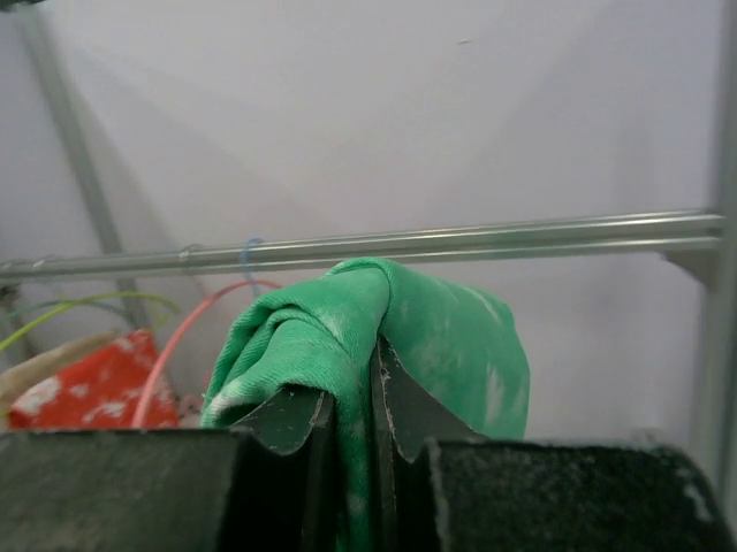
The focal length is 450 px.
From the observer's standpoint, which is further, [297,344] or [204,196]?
[204,196]

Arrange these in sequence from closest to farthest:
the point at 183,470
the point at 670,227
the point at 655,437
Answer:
the point at 183,470
the point at 670,227
the point at 655,437

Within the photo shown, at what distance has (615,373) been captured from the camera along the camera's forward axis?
780 millimetres

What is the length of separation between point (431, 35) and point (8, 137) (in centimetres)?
91.8

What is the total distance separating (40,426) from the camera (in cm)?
65.5

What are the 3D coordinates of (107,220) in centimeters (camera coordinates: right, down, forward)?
(-57.7, -13.2, 99.0)

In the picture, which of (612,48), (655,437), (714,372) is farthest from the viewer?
(655,437)

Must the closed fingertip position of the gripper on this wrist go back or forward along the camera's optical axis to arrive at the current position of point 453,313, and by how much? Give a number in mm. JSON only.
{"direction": "forward", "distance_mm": 24}

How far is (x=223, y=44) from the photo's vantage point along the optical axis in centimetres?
77.4

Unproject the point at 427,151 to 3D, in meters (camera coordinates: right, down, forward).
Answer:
(0.097, -0.211, 0.740)

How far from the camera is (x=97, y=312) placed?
100.5 centimetres

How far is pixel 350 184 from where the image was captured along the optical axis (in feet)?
2.623

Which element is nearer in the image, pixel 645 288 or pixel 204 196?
pixel 645 288

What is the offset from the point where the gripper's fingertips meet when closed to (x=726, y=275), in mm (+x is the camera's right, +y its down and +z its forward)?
(315, -24, 239)

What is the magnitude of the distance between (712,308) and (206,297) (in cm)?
88.7

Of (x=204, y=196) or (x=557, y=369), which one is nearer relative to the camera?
(x=557, y=369)

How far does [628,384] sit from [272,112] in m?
0.786

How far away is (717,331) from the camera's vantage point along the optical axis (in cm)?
40.8

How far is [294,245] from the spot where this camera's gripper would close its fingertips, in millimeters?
396

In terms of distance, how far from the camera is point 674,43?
0.595 m

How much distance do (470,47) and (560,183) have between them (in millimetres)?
247

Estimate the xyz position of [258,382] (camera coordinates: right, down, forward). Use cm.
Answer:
(-2.4, 2.2, 9.8)

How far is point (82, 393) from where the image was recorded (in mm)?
721

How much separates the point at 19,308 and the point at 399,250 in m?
0.762

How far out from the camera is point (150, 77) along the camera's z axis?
83.7 centimetres

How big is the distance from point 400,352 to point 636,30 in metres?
0.678

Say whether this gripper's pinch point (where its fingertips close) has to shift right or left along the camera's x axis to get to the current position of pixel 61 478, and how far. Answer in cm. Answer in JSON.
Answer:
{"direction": "left", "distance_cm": 1.8}
